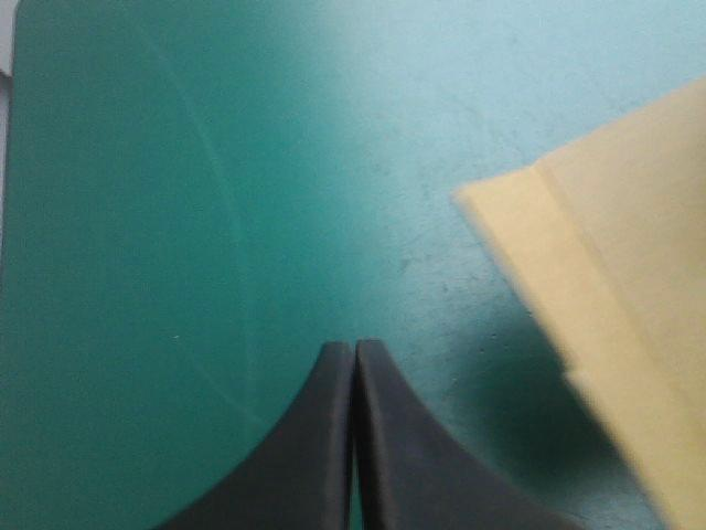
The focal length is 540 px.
Checking: how far is the surface at <421, 449> from my camera right now (centimetres)? 7.6
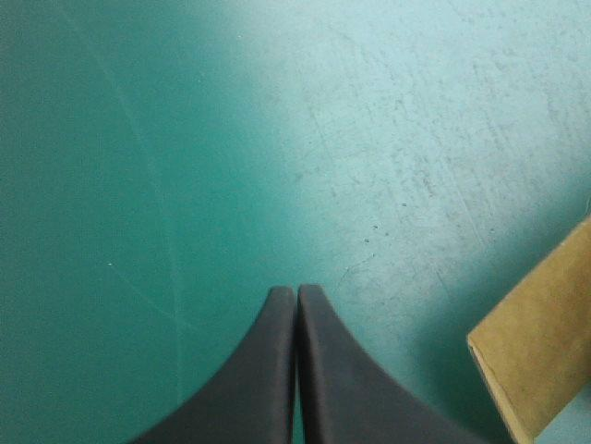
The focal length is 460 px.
Checking: how far is the surface at <283, 356> from my camera right now (centimetres)? 8.3
